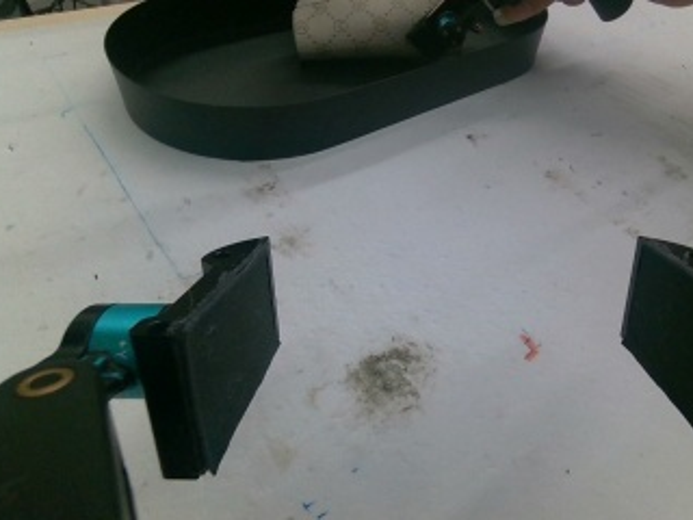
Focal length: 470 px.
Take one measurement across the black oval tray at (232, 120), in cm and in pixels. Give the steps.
True size ≈ 22.9 cm
Edges: (118, 80), (510, 80)
Apparent size = 510 − 118 = 392 px
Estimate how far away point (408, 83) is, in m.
0.257
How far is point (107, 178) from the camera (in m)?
0.216
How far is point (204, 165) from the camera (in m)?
0.230
